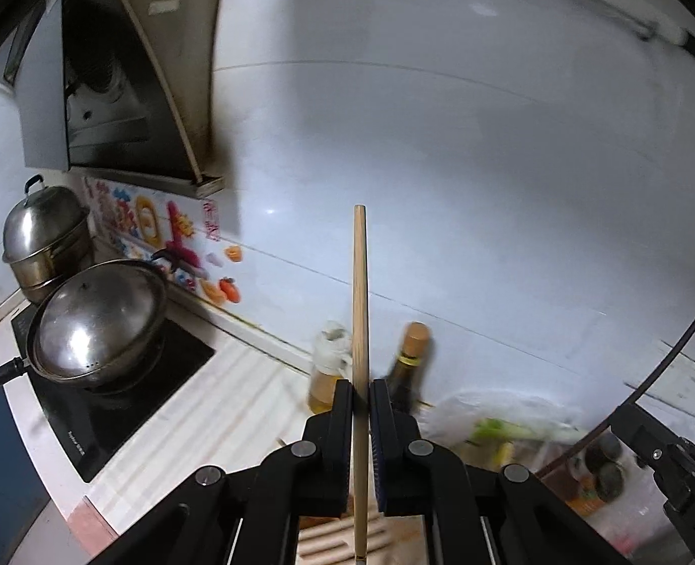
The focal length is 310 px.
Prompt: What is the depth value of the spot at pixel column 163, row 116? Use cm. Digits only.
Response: 28.9

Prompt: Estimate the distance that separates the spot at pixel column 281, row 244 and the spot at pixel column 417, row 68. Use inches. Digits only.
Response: 12.3

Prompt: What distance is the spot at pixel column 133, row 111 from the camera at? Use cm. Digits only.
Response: 33.0

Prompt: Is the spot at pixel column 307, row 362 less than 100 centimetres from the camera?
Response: yes

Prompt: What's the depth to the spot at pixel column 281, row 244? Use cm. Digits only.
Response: 46.0

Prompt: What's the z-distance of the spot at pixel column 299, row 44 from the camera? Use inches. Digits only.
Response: 11.3

